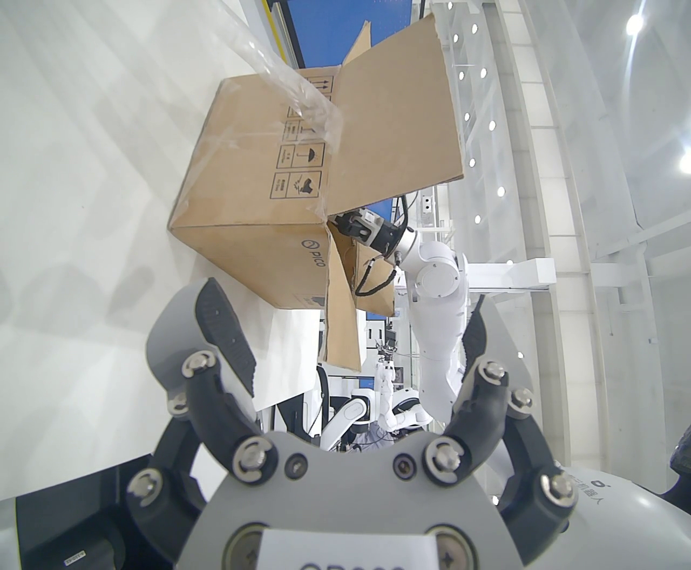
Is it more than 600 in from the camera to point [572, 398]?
Nope

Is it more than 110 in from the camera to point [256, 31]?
Nope

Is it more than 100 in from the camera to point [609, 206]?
Yep

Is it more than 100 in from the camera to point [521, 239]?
Yep

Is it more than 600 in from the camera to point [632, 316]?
Nope

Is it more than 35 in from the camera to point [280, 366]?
Nope

